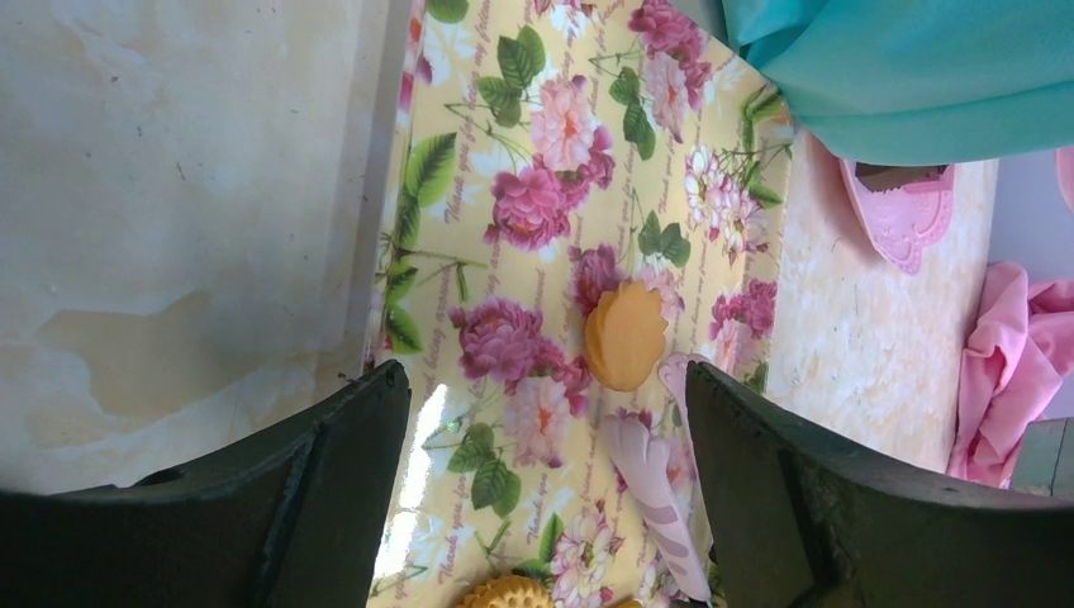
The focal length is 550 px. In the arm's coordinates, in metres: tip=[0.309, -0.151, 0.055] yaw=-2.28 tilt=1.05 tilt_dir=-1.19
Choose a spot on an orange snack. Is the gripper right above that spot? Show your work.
Orange snack: pixel (625, 323)
Spot straight below the gripper: (471, 363)
Error right in the picture ≈ 0.058 m
Error up in the picture ≈ 0.013 m
Picture right, in the arm's axes = (cos(yaw), sin(yaw)) = (cos(-2.28), sin(-2.28)) = (-0.651, -0.759)
Picture up, in the arm's axes = (-sin(yaw), cos(yaw)) = (0.759, -0.651)
Move = error right × picture right + error up × picture up = 0.058 × (-0.651, -0.759) + 0.013 × (0.759, -0.651) = (-0.028, -0.052) m
Goal = tip + move = (0.309, -0.151) + (-0.028, -0.052) = (0.281, -0.203) m
Length of the move = √((-0.028)² + (-0.052)²) = 0.059 m
Lined up (within 0.02 m)? 0.059 ≥ 0.02, so no
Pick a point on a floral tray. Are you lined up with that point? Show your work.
Floral tray: pixel (594, 151)
Spot straight below the gripper: (471, 363)
Error right in the picture ≈ 0.051 m
Error up in the picture ≈ 0.078 m
Picture right, in the arm's axes = (cos(yaw), sin(yaw)) = (cos(-2.28), sin(-2.28)) = (-0.651, -0.759)
Picture up, in the arm's axes = (-sin(yaw), cos(yaw)) = (0.759, -0.651)
Move = error right × picture right + error up × picture up = 0.051 × (-0.651, -0.759) + 0.078 × (0.759, -0.651) = (0.026, -0.089) m
Goal = tip + move = (0.309, -0.151) + (0.026, -0.089) = (0.335, -0.240) m
Length of the move = √(0.026² + (-0.089)²) = 0.093 m
Lined up (within 0.02 m)? 0.093 ≥ 0.02, so no
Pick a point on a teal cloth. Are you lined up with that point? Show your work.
Teal cloth: pixel (922, 82)
Spot straight below the gripper: (471, 363)
Error right in the picture ≈ 0.128 m
Error up in the picture ≈ 0.098 m
Picture right, in the arm's axes = (cos(yaw), sin(yaw)) = (cos(-2.28), sin(-2.28)) = (-0.651, -0.759)
Picture up, in the arm's axes = (-sin(yaw), cos(yaw)) = (0.759, -0.651)
Move = error right × picture right + error up × picture up = 0.128 × (-0.651, -0.759) + 0.098 × (0.759, -0.651) = (-0.009, -0.161) m
Goal = tip + move = (0.309, -0.151) + (-0.009, -0.161) = (0.300, -0.312) m
Length of the move = √((-0.009)² + (-0.161)²) = 0.161 m
Lined up (within 0.02 m)? 0.161 ≥ 0.02, so no
